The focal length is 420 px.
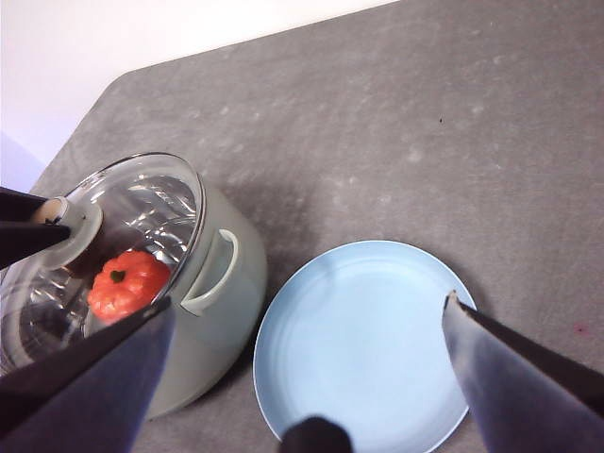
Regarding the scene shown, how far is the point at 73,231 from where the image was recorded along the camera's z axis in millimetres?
353

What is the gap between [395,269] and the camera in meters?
0.400

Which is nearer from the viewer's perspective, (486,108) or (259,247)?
(259,247)

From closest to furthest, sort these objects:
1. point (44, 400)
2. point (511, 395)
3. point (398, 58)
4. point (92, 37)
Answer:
point (44, 400)
point (511, 395)
point (398, 58)
point (92, 37)

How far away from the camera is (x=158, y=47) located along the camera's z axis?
0.919 m

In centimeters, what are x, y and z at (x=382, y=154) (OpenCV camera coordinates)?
(8.6, -8.4, 50.3)

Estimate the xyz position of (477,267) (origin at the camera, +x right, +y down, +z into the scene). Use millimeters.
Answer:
(148, 37, 376)

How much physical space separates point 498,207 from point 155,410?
358 mm

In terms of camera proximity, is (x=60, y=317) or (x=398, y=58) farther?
(x=398, y=58)

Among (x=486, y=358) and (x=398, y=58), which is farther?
(x=398, y=58)

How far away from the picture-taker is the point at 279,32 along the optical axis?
31.23 inches

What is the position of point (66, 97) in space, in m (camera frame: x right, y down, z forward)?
(-0.644, -0.339, 1.133)

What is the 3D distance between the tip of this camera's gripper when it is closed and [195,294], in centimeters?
22.4

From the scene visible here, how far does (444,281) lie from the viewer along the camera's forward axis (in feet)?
1.200

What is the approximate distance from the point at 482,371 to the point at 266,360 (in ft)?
1.035

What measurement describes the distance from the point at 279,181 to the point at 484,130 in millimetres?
250

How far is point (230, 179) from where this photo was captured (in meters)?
0.599

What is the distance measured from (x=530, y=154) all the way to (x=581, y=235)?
101 mm

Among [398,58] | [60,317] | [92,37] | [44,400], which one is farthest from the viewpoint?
[92,37]

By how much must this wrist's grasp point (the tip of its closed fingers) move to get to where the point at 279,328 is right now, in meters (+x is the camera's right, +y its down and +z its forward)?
(-0.029, 0.075, 0.279)

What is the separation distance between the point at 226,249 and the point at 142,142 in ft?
1.648

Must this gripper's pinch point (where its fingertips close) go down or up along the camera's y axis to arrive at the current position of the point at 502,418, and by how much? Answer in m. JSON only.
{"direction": "down", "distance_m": 0.019}

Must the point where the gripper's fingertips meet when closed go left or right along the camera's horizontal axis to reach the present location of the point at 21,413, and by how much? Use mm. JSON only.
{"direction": "left", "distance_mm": 46}

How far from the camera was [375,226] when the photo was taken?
449mm

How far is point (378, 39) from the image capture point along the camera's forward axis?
0.642 metres

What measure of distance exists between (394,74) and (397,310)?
34.6cm

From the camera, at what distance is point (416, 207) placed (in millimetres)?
440
